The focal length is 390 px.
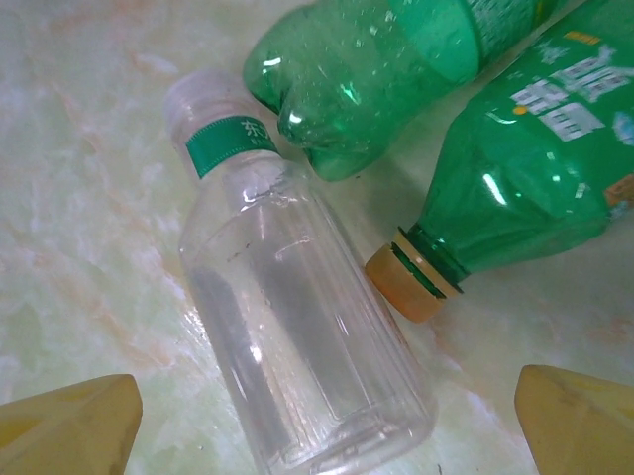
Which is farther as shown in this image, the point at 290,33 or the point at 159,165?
the point at 159,165

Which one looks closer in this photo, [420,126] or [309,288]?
[309,288]

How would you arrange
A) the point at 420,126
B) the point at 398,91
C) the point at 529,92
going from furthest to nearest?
the point at 420,126 → the point at 398,91 → the point at 529,92

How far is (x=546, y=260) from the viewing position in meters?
0.153

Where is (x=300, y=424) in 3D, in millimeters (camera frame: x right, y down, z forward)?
(-6, 55, 113)

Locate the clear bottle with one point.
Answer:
(297,366)

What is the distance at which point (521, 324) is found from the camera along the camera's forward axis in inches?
6.04

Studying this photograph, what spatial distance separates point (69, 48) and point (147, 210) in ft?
0.388

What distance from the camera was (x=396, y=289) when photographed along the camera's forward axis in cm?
13.2

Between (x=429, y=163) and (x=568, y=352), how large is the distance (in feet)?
0.306

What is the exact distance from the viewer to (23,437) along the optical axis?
0.065 m

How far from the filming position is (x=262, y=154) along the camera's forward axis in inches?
5.82

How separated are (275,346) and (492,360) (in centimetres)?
9.3

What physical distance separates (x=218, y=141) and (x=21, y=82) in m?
0.184

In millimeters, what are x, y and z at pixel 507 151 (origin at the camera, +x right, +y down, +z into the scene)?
(54, -25, 109)

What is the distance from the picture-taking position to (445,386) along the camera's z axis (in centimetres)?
15.9

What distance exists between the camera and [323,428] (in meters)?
0.112

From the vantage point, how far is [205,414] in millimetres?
187
